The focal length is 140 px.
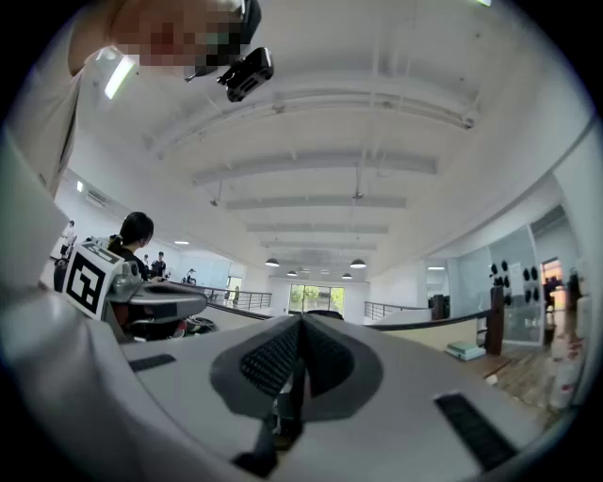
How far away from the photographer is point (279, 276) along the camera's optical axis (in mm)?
8447

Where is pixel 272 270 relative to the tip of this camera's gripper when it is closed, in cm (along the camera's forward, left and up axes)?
(844.4, 184.5, -167.6)

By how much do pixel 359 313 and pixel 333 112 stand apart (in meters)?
8.407

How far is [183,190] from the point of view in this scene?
3050 mm

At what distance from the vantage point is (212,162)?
8.585 feet

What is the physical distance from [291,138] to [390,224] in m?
4.247

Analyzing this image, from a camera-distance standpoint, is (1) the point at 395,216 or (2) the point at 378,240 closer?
(1) the point at 395,216

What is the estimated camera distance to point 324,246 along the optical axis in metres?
6.296

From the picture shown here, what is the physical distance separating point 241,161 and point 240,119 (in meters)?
1.103

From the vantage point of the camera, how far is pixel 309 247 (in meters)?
6.404

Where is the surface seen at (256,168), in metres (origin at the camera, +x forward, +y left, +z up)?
(2.747, 0.981, 1.588)

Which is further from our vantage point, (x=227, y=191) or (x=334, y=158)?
(x=227, y=191)

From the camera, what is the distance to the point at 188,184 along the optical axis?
309.9cm

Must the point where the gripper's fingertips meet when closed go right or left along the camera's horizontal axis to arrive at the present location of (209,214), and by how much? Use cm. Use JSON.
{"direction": "left", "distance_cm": 299.2}

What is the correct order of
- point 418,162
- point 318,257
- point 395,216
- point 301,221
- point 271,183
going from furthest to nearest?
point 318,257, point 301,221, point 395,216, point 271,183, point 418,162

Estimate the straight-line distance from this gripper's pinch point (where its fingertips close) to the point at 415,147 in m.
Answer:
3.152

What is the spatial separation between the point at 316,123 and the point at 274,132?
70.1 centimetres

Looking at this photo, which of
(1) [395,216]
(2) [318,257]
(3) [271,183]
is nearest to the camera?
(3) [271,183]

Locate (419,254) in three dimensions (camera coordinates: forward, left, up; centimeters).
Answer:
(295.7, -290.4, -30.0)

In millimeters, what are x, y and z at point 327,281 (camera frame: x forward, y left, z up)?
(7979, -1411, -2274)

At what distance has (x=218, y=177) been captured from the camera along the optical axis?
293.3 centimetres

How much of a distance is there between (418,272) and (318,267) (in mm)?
5500

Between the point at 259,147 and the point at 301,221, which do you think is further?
the point at 301,221

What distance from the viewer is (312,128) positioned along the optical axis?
1927mm

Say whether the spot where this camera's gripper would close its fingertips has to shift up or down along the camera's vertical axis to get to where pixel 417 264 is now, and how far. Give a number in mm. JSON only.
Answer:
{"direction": "down", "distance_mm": 552}

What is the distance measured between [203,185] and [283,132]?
2703 millimetres

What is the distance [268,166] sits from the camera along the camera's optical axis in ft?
8.847
